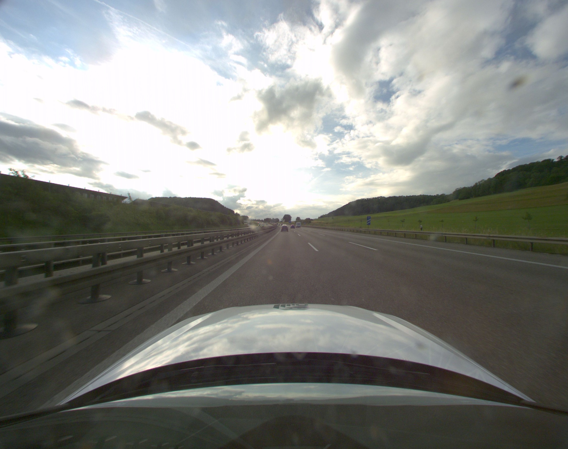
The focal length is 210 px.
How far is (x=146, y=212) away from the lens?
46176 mm

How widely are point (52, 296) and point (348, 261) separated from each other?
8.34 meters

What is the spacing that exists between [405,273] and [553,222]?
188 ft

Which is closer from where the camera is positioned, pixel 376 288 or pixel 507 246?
pixel 376 288

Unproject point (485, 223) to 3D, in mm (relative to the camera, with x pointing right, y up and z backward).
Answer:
(51096, -58, -55060)

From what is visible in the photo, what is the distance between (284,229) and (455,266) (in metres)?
40.8

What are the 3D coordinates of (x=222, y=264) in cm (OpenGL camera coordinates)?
(-269, -167, -881)

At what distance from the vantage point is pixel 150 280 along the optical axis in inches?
234

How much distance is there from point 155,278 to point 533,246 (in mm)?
18621

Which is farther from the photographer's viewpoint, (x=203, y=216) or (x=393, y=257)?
(x=203, y=216)

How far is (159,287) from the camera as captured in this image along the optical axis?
5.46 m

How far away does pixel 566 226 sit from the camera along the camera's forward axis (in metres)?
33.8

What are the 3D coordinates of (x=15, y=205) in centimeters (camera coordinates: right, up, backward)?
(-2793, 182, -2177)

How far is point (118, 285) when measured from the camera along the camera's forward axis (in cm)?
542

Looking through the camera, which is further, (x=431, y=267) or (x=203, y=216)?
(x=203, y=216)

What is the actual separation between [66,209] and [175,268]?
29.7m

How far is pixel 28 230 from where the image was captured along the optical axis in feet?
71.2

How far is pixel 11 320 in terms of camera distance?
10.00 ft

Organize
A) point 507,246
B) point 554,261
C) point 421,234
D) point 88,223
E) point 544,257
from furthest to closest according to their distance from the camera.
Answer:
1. point 88,223
2. point 421,234
3. point 507,246
4. point 544,257
5. point 554,261

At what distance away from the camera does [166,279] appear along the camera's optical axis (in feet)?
20.3

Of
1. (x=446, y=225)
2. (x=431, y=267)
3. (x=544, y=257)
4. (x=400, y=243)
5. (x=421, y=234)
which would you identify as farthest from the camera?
(x=446, y=225)

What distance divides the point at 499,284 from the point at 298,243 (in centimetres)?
1441

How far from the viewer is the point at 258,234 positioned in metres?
24.4
